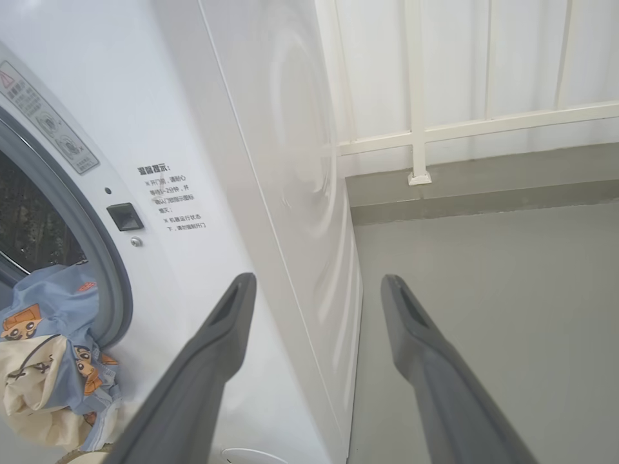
- Does the point at [206, 37] fall at a range of less than 20 cm from the camera?
- Yes.
- What depth would a depth sensor at the camera report for the point at [68, 151] (cm)?
- Approximately 17 cm.
- Estimate the camera's range to the point at [343, 280]. Measure in cm.
- Approximately 42 cm.
- What's the depth to the point at [554, 315] (cm)?
- Approximately 48 cm.
- What is the distance between the camera and the point at [474, 238] (cm)?
- Approximately 64 cm.
- Estimate depth: the point at [68, 153]. Measure in cm.
- Approximately 17 cm.
